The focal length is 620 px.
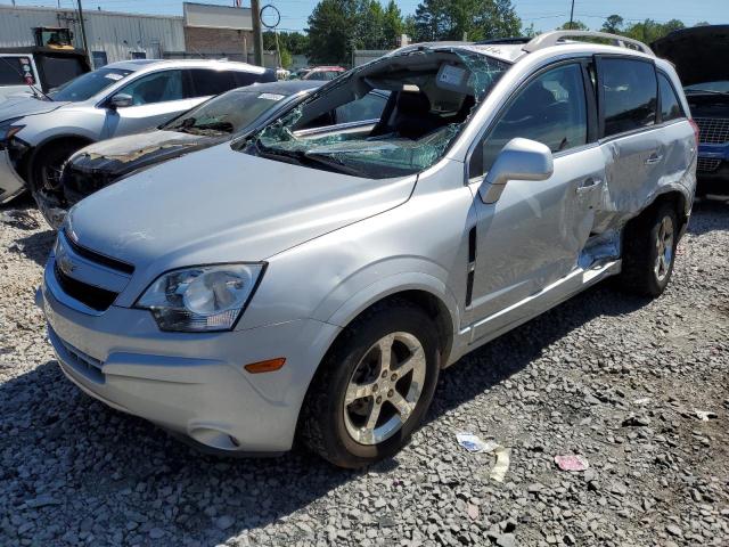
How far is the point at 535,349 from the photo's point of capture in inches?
152

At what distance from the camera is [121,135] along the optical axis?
273 inches

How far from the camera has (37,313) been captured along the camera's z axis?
4.16 metres

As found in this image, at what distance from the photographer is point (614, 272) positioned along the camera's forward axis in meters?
4.18

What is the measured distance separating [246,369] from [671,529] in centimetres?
179

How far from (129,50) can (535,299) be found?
145ft

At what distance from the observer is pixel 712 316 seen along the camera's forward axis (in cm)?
448

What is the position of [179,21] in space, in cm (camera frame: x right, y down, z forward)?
(-1303, -1777, 4338)

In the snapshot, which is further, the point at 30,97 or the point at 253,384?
the point at 30,97

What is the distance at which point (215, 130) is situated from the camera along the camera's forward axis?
5.81 metres

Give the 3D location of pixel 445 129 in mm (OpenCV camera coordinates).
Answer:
(409, -724, 3096)

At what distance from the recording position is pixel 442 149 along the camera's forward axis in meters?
2.88

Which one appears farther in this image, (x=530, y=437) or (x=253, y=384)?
(x=530, y=437)

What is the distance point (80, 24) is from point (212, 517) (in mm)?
42339

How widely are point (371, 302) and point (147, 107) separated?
19.1 feet

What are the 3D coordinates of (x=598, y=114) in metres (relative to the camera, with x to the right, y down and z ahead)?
(1.38, -0.94, 3.63)

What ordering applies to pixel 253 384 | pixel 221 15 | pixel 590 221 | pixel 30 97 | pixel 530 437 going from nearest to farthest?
pixel 253 384 < pixel 530 437 < pixel 590 221 < pixel 30 97 < pixel 221 15

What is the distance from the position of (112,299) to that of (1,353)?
5.84 feet

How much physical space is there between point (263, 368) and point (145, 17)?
4567 centimetres

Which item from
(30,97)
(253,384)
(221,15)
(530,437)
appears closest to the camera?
(253,384)

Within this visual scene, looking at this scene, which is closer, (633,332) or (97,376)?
(97,376)

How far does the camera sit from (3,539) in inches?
88.8

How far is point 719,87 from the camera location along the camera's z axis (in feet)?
27.6
